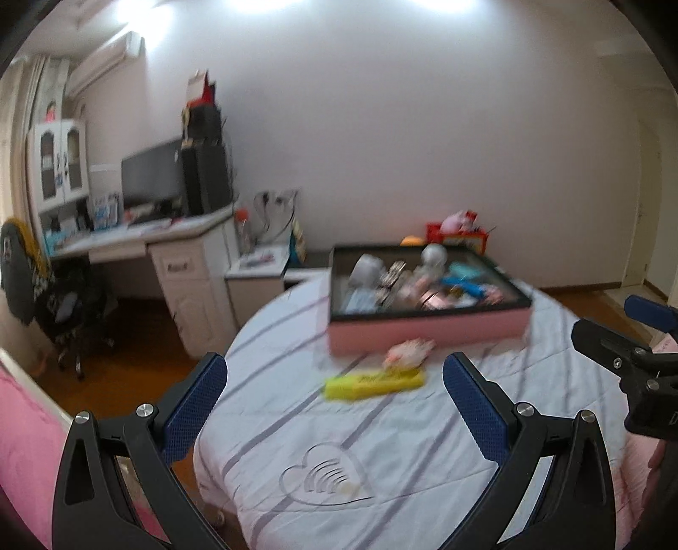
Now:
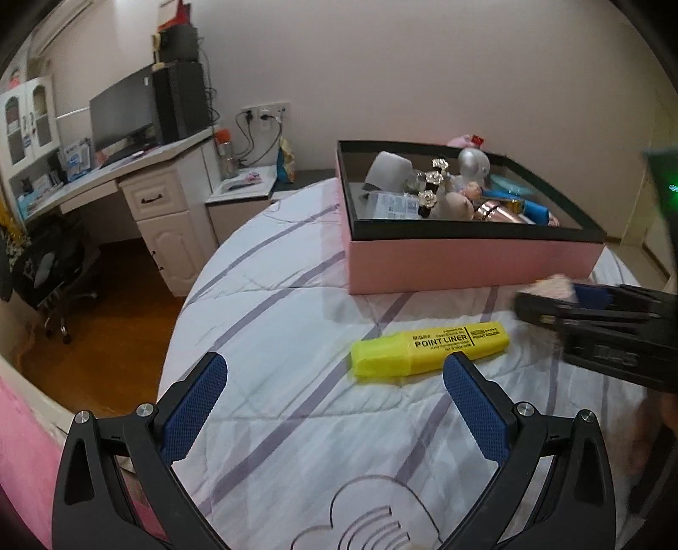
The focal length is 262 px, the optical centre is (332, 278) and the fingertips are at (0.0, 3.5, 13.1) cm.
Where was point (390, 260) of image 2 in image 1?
[355, 335]
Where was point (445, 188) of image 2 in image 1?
[402, 282]
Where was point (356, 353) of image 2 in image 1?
[326, 383]
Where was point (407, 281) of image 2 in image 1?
[366, 347]
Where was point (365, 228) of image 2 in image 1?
[338, 317]
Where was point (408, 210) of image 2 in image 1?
[371, 302]
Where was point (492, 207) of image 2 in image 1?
[429, 297]
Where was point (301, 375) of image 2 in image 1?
[295, 395]
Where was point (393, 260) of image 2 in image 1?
[357, 335]
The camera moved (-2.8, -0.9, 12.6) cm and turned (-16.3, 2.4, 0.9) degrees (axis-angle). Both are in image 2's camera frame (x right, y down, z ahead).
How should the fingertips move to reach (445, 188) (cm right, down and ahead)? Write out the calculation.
In image 1: (402, 282)
Lens distortion: too large to triangulate
Depth ≈ 22.0 cm
Right of the camera ≈ 10.6 cm
Down from the camera ≈ -8.5 cm
Offset = (right, down, depth) − fingertips = (10.6, -8.5, 22.0) − (0.0, 3.5, 13.1) = (10.6, -12.0, 8.9) cm
Would the fingertips close on that exact spot? no
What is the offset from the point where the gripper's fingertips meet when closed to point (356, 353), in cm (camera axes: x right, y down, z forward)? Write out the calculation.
In image 1: (326, 383)
Lens distortion: too large to triangulate
Depth ≈ 13.2 cm
Right of the camera ≈ 1.3 cm
Down from the camera ≈ 3.9 cm
Offset = (right, down, depth) − fingertips = (1.3, 3.9, 13.2) − (0.0, 3.5, 13.1) = (1.3, 0.4, 0.1) cm
Would the fingertips close on that exact spot? yes
